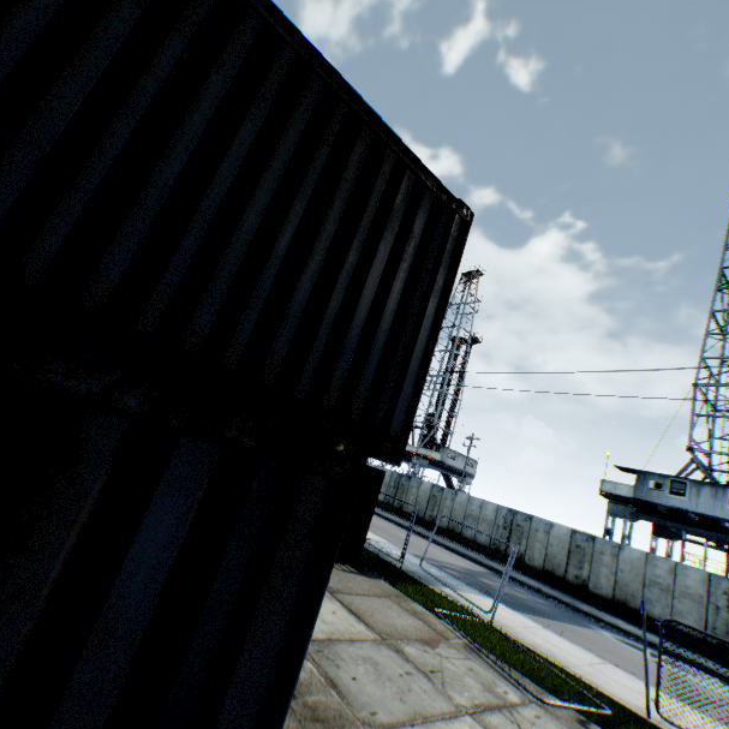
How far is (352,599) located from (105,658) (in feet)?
29.9

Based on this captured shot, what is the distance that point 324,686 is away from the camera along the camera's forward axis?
5.32 metres

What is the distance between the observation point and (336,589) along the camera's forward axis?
940 centimetres

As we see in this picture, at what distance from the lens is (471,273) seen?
2275 inches

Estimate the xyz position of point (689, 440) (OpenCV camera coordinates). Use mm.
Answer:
(22039, 5074, 25673)

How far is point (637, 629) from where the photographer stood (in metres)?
17.3

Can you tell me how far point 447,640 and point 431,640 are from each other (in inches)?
20.7

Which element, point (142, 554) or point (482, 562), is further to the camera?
point (482, 562)

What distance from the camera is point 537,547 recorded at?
23.3 metres

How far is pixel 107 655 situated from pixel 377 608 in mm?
9273

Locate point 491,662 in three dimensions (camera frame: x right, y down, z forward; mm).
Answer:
(2670, 6216, 8072)

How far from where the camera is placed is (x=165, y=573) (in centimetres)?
126

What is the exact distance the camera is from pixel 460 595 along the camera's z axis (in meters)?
12.2

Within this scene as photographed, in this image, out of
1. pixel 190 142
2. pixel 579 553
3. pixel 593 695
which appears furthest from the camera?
pixel 579 553

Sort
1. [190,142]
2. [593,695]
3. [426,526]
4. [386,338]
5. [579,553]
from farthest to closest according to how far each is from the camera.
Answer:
1. [426,526]
2. [579,553]
3. [593,695]
4. [386,338]
5. [190,142]

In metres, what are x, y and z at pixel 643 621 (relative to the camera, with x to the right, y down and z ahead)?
(5.98, 5.49, 8.20)

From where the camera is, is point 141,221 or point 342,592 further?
point 342,592

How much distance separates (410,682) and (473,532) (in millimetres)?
22751

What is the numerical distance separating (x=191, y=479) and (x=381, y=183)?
3.28 metres

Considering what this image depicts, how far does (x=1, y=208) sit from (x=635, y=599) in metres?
26.1

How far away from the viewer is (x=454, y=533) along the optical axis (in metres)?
27.9

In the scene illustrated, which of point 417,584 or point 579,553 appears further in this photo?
point 579,553

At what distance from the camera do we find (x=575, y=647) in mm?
11184
